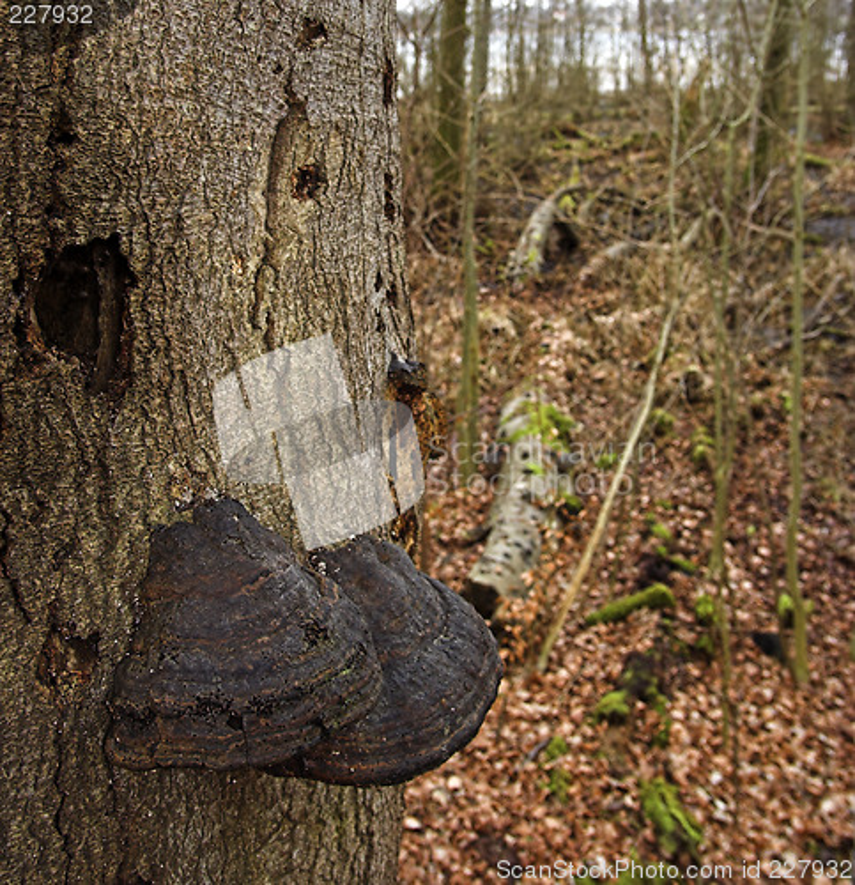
The object referred to as the green moss patch located at (x=632, y=604) is roughly 38cm long.
The physical width of the fallen log located at (x=521, y=500) comes out to 33cm.
The real-world distance between the green moss patch located at (x=632, y=604) and the fallen log located at (x=521, y=500) is approximately 69cm.
